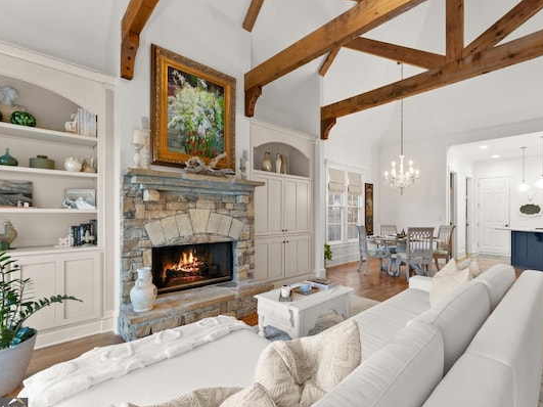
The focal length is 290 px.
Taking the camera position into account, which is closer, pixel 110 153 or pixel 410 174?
pixel 110 153

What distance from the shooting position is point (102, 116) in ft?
10.5

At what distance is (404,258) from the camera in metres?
5.19

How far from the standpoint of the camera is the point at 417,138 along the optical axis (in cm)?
718

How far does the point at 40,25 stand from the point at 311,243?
4.62m

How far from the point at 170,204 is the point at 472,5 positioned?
5.87 m

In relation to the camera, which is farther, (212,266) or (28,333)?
(212,266)

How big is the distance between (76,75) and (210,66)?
4.92ft

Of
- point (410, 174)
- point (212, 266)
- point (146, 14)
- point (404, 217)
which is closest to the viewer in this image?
point (146, 14)

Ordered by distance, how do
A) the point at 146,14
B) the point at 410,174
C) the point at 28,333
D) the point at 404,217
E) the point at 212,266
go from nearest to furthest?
the point at 28,333 < the point at 146,14 < the point at 212,266 < the point at 410,174 < the point at 404,217

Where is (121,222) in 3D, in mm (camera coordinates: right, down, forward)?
(-1559, 197, 3121)

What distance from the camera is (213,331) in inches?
79.1

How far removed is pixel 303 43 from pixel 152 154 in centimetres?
218

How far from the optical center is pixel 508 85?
5404mm

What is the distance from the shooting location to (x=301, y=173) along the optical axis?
5.41 metres

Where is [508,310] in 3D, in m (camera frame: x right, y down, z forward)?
(1.20, 0.54, 1.37)

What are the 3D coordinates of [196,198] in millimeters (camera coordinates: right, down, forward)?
(-912, -58, 3637)

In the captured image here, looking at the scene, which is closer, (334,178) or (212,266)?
(212,266)

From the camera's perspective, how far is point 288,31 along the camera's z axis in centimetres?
462

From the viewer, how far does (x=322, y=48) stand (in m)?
3.12

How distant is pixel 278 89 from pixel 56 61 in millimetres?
3386

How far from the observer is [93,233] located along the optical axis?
3330mm

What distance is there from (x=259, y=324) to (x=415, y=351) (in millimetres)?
2105
